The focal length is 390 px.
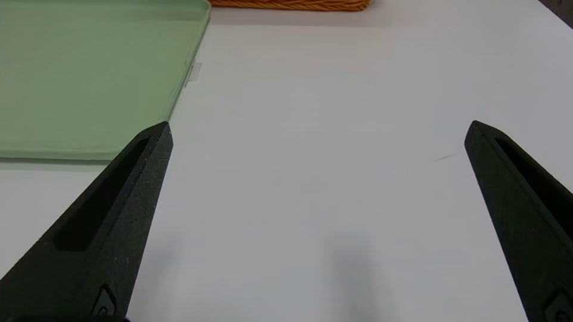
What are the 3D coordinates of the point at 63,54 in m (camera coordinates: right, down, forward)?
(-0.213, -0.102, 0.363)

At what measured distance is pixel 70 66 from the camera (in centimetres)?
34.8

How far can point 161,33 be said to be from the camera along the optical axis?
397 millimetres

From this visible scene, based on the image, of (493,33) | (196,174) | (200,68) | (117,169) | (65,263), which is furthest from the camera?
(493,33)

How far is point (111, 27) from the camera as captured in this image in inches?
15.96

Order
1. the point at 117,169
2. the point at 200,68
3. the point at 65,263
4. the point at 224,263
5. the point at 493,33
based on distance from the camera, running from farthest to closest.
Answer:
the point at 493,33, the point at 200,68, the point at 224,263, the point at 117,169, the point at 65,263

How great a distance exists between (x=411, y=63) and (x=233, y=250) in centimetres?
25.8

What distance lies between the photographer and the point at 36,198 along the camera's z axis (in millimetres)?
241

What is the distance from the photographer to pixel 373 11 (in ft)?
1.487

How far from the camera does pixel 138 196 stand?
90 millimetres

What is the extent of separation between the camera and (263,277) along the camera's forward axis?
0.676ft

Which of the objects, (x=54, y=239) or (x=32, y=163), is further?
(x=32, y=163)

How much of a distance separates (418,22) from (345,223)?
1.003 feet

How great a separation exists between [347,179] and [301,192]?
1.33 inches

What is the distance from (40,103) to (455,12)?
17.65 inches

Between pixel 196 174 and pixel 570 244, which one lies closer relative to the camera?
pixel 570 244

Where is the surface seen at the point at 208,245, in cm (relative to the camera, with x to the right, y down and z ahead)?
(-4.4, 4.8, 21.9)

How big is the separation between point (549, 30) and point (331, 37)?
0.247 meters

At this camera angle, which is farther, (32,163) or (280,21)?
(280,21)

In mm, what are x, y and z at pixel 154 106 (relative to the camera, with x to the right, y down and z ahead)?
(-106, -44, 308)

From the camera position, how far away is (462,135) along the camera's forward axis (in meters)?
0.293

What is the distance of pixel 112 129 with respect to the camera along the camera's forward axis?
11.26 inches

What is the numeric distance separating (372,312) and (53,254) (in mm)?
162
